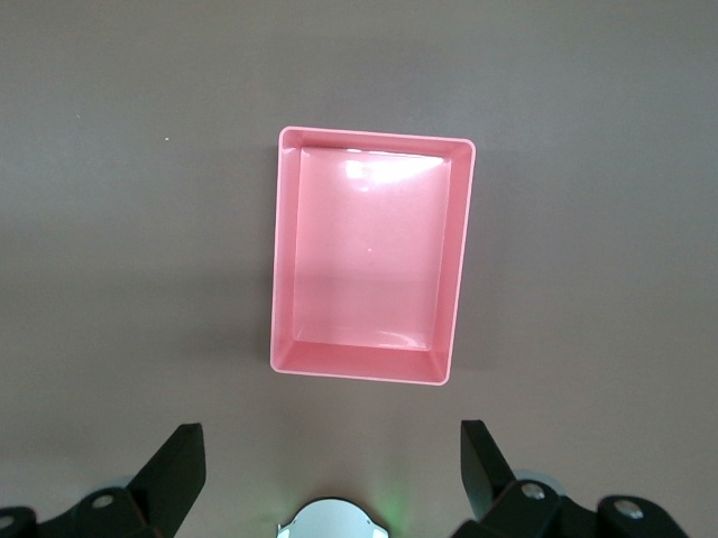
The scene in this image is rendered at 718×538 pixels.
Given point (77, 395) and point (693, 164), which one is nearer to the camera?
point (693, 164)

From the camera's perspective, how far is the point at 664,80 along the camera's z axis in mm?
596

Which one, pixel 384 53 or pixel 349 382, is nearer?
pixel 384 53

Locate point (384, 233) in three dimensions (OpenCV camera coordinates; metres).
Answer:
(0.034, -0.055, 0.649)

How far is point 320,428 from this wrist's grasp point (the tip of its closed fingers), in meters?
0.59

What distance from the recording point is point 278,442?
2.363ft

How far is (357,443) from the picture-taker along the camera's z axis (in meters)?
0.72

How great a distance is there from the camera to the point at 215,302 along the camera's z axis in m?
0.68

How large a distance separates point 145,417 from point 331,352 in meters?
0.34

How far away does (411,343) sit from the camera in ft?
2.23

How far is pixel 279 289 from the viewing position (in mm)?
591

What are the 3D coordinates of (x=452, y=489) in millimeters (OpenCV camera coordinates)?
(153, 368, 726)

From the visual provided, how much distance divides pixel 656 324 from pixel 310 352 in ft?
1.75

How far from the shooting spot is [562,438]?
2.305 feet

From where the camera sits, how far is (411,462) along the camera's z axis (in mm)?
719

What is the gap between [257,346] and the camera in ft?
2.26

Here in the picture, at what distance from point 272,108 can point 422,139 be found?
23.1 cm

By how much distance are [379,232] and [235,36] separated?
1.128 ft

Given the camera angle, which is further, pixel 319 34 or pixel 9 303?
pixel 9 303

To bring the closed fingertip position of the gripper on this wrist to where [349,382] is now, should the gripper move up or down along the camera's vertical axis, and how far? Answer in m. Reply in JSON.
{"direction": "down", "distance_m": 0.120}

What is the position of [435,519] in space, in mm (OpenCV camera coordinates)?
(127, 427, 738)

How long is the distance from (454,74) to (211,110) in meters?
0.35

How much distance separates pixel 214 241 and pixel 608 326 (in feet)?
2.03

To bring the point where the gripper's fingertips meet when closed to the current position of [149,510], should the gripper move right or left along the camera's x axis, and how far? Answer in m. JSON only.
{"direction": "left", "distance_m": 0.045}

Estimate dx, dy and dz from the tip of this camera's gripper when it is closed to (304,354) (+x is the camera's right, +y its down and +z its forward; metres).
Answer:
(-0.073, 0.064, 0.477)
